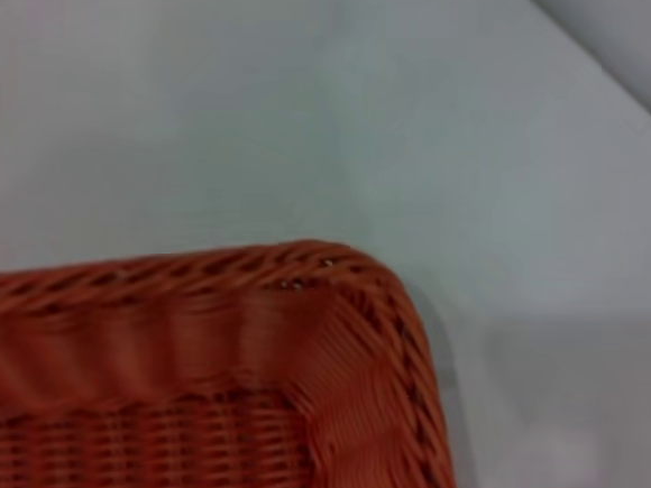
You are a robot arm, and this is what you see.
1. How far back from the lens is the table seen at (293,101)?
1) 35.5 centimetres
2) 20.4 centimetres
1) 35.5 centimetres
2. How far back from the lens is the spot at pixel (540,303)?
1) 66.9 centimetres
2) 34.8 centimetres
2) 34.8 centimetres
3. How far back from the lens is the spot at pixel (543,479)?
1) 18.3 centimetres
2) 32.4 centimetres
2) 32.4 centimetres
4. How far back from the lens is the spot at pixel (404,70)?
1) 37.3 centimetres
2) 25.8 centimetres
1) 37.3 centimetres
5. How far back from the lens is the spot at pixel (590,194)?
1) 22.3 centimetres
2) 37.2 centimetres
2) 37.2 centimetres
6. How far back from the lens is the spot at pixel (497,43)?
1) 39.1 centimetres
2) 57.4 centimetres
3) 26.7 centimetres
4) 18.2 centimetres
1) 39.1 centimetres
